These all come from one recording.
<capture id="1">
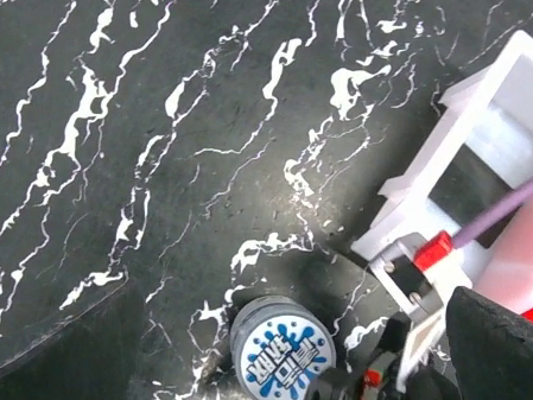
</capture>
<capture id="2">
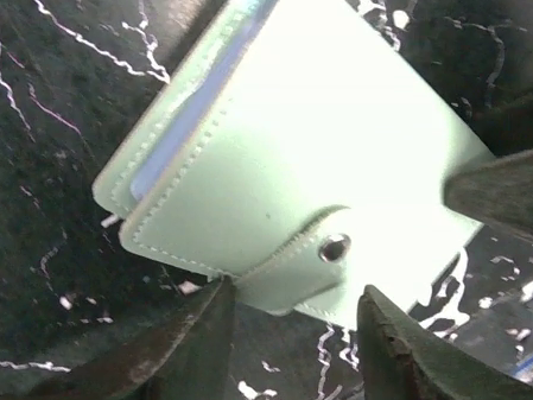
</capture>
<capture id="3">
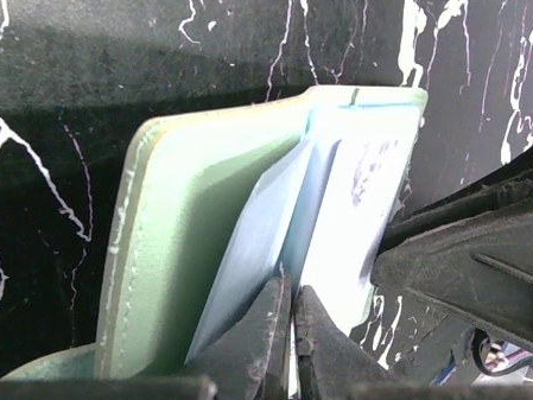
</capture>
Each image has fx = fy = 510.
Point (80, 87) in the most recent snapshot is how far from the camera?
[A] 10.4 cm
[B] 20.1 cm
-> A
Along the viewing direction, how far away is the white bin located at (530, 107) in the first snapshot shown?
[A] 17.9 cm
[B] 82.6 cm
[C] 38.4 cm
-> C
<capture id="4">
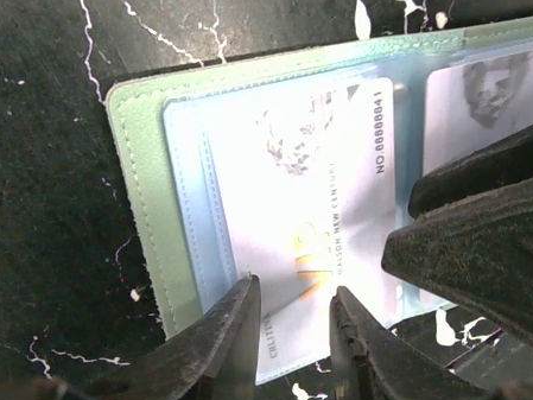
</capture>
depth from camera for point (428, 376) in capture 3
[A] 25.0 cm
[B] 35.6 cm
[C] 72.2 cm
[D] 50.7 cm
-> B
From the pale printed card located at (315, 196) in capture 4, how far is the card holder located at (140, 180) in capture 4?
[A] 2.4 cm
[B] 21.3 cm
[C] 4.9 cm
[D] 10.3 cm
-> C
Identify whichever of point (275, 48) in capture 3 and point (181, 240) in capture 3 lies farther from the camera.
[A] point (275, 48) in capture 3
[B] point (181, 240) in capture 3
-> A
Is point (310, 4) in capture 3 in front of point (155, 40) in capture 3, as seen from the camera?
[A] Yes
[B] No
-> B
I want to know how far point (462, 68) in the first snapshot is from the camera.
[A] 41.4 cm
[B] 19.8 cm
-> A
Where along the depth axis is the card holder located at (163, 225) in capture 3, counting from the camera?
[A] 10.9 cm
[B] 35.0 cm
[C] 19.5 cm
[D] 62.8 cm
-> A
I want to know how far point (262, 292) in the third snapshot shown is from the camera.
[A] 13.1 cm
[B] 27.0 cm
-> A
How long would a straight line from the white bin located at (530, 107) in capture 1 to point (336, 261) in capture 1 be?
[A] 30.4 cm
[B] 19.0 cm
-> B
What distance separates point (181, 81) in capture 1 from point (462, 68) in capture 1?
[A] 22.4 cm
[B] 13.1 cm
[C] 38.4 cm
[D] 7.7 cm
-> A
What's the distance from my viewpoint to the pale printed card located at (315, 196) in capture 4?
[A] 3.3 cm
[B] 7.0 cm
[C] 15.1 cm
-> C
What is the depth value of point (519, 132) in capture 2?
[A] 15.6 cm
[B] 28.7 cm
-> A
